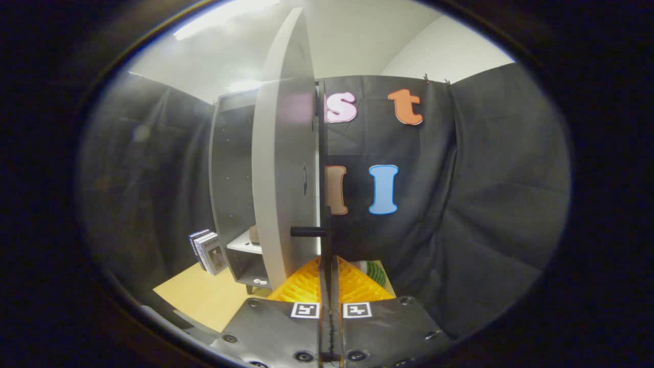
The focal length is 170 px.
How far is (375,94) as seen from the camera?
2.553 ft

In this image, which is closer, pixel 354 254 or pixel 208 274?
pixel 208 274

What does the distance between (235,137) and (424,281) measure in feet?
4.977

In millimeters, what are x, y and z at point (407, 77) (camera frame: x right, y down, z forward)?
(463, -797, 716)

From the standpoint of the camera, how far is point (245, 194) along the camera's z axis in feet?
2.193

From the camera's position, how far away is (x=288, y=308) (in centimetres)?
6.1

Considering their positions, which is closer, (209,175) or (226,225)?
(209,175)

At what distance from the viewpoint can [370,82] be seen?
0.772m

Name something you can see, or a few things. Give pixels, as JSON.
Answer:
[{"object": "table", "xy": [204, 296]}, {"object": "open shoe cabinet door", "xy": [283, 179]}, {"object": "bright strip light", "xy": [219, 18]}]

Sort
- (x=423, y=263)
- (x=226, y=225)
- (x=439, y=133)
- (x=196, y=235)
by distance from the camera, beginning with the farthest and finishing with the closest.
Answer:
(x=423, y=263) → (x=439, y=133) → (x=196, y=235) → (x=226, y=225)

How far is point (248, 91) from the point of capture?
0.394m

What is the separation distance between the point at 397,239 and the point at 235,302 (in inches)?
37.13

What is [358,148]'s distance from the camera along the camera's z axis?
851 millimetres

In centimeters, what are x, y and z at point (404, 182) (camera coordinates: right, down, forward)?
(39.1, -4.9, 83.8)

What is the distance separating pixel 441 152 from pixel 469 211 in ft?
1.265

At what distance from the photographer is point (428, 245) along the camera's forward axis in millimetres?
888

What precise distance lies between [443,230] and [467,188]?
12.66 inches

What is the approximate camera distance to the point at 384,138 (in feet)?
2.677
